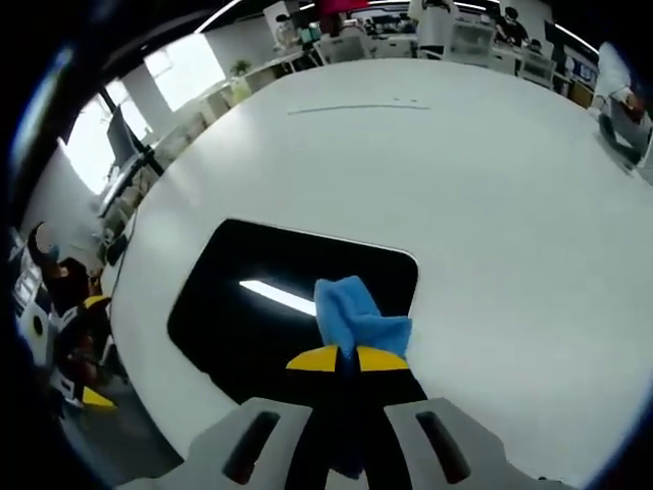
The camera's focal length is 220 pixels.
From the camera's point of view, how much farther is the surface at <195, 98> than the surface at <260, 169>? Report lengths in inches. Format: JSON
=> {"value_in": 111.7}
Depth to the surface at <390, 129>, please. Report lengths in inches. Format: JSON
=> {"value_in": 10.5}
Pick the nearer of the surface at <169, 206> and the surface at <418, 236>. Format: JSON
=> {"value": "surface at <418, 236>"}
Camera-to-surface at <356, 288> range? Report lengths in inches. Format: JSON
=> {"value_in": 5.1}
